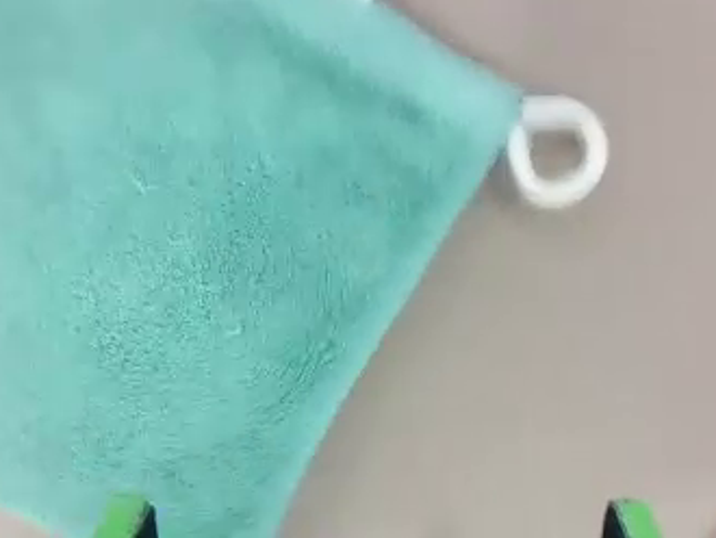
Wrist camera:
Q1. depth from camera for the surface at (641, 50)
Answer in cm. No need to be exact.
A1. around 21cm

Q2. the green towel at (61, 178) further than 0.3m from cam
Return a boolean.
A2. false

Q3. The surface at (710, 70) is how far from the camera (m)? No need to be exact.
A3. around 0.21m

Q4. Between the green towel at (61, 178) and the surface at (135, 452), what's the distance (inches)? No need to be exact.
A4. around 3in

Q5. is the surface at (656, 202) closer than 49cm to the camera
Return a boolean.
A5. true

